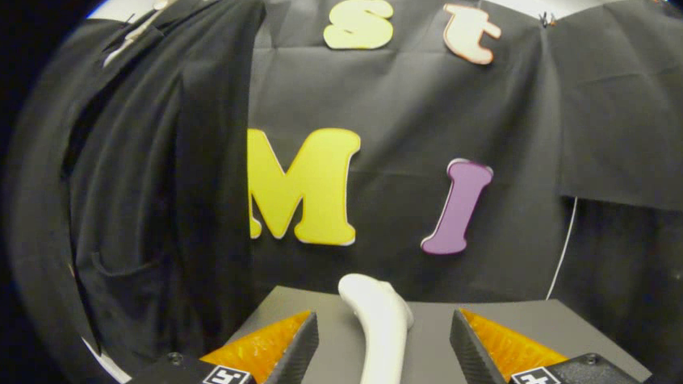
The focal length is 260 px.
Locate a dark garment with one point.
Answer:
(157, 185)

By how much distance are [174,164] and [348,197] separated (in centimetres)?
48.5

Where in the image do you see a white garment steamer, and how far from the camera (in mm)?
[378, 371], 154 mm

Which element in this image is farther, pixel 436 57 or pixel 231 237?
pixel 436 57

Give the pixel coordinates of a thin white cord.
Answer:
[563, 250]

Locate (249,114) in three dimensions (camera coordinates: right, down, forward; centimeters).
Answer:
(-25.1, -23.8, 63.4)

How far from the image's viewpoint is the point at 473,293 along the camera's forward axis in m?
0.663

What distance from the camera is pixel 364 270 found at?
2.193ft

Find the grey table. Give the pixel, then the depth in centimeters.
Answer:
(577,327), 21.1 centimeters

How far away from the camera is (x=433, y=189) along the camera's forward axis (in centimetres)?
64.1

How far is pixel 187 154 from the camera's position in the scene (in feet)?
0.651

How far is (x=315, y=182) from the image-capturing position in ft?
2.052

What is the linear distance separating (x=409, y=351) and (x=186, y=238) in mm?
272

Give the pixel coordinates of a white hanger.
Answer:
[145,20]

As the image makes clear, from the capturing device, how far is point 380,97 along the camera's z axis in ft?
2.007

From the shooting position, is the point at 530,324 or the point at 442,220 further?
the point at 442,220

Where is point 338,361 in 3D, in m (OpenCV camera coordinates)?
(-0.013, 0.200, 0.217)

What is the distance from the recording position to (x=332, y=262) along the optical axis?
66.5 centimetres

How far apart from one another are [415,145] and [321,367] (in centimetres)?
58.1

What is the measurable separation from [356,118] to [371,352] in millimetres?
572

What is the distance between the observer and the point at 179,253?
20.1 centimetres

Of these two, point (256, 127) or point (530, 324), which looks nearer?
point (530, 324)
